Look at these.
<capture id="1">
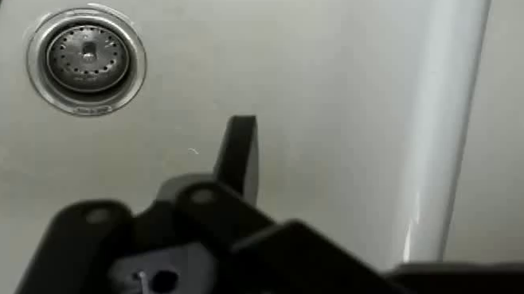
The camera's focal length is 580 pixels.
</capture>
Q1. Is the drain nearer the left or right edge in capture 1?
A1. left

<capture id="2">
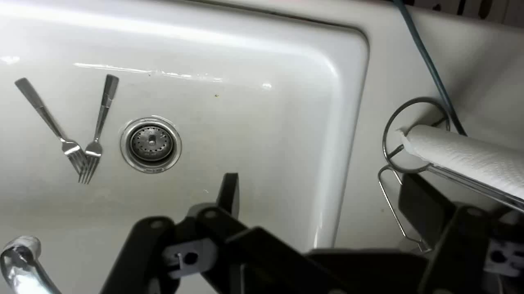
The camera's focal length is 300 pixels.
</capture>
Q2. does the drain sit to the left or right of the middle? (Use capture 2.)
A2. left

